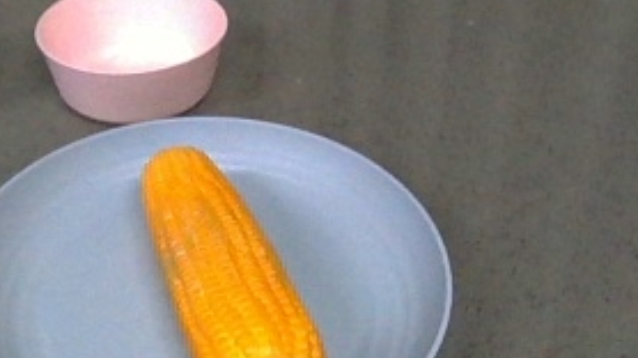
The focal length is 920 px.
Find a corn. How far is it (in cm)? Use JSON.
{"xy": [228, 283], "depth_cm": 36.9}
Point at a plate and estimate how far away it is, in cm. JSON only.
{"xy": [49, 327], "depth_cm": 40.9}
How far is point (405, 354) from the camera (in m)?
0.382
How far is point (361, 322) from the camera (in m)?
0.408
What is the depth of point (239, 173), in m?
0.492
